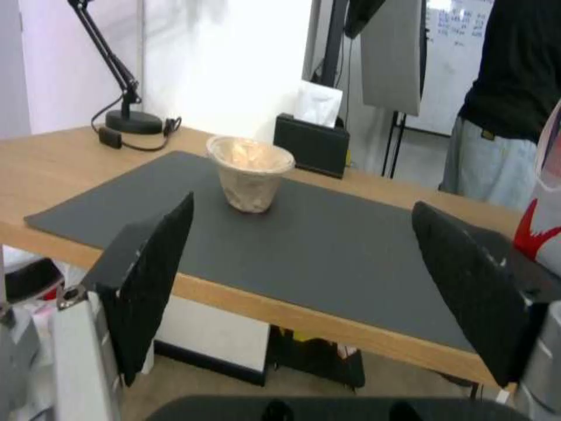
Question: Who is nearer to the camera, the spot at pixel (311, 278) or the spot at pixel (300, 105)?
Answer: the spot at pixel (311, 278)

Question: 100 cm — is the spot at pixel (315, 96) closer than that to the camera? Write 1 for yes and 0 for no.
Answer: 1

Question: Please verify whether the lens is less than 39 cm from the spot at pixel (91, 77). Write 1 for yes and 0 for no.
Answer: 0

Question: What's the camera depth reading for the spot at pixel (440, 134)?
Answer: approx. 264.5 cm

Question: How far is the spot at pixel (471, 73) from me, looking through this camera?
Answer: approx. 246.7 cm

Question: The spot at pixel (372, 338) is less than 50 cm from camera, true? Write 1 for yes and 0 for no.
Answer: 1

